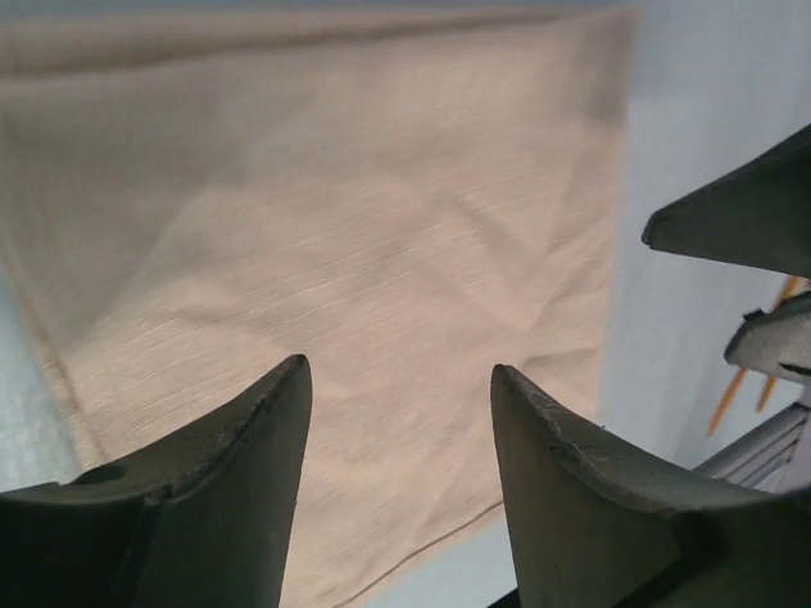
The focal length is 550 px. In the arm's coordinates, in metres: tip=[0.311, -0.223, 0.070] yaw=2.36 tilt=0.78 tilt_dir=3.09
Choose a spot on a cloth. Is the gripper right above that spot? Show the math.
Cloth: pixel (344, 244)
Spot straight below the gripper: (297, 309)
Gap right in the image ~ 0.021 m
Gap up in the image ~ 0.020 m
Image right, in the arm's axes = (cos(yaw), sin(yaw)) = (cos(2.36), sin(2.36)) = (-0.710, 0.704)
Image up, in the arm's axes = (-sin(yaw), cos(yaw)) = (-0.704, -0.710)
Move = gap right * image right + gap up * image up = 0.021 * (-0.710, 0.704) + 0.020 * (-0.704, -0.710) = (-0.029, 0.001) m
Goal = tip + move = (0.311, -0.223) + (-0.029, 0.001) = (0.282, -0.222) m
Length of the move = sqrt((-0.029)**2 + 0.001**2) = 0.029 m
Lined up (within 0.02 m)? 0.029 >= 0.02, so no
